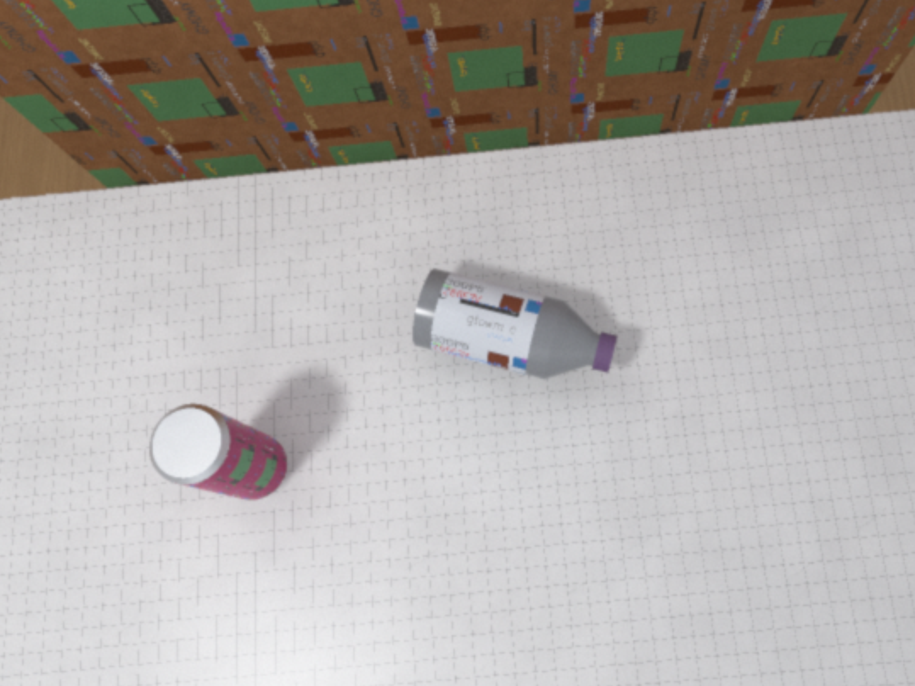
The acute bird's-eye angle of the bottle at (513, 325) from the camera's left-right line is 16°.
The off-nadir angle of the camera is 16°.
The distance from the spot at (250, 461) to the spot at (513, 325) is 0.211 m.
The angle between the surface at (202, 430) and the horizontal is 0°.
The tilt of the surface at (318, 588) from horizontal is 0°.
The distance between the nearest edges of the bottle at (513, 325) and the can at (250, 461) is 0.131 m.
